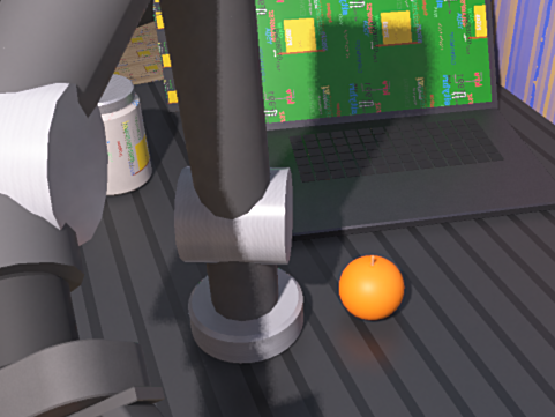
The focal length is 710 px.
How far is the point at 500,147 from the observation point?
925mm

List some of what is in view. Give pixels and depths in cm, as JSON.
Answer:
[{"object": "laptop", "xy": [389, 96], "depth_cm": 99.5}]

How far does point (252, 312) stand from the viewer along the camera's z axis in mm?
655

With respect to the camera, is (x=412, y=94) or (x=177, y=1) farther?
(x=412, y=94)

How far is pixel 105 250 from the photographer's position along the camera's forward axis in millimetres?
809

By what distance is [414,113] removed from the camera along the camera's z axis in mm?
1001

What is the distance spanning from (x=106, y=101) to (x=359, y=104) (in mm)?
350

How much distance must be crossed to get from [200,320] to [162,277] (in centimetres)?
11.9

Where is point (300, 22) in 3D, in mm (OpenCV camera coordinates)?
(32, -252, 975)

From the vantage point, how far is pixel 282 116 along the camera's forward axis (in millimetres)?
984

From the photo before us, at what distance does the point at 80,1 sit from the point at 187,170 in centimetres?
26.3

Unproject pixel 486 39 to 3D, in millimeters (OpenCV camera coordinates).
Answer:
(297, -239, 1000)

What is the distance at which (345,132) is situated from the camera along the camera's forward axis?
970mm

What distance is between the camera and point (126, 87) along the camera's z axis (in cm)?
85.0

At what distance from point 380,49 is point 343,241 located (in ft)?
1.073

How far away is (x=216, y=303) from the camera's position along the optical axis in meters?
0.663
